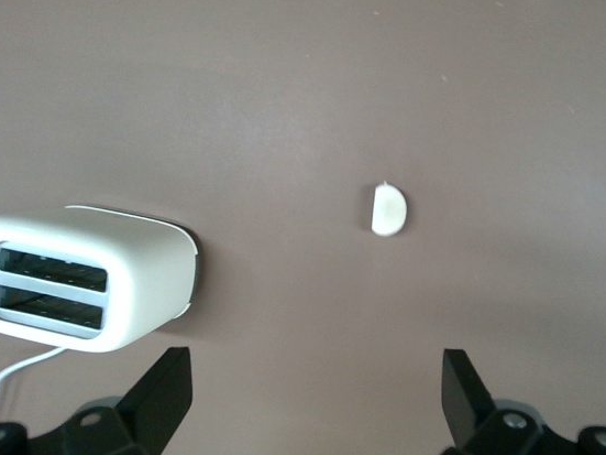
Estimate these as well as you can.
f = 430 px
Prompt: Gripper needs to go left or right to reach the toaster seen at 92,286?
Response: left

Prompt: Still short of the toaster seen at 92,286 after the jaws advance 60cm straight ahead?
Response: No

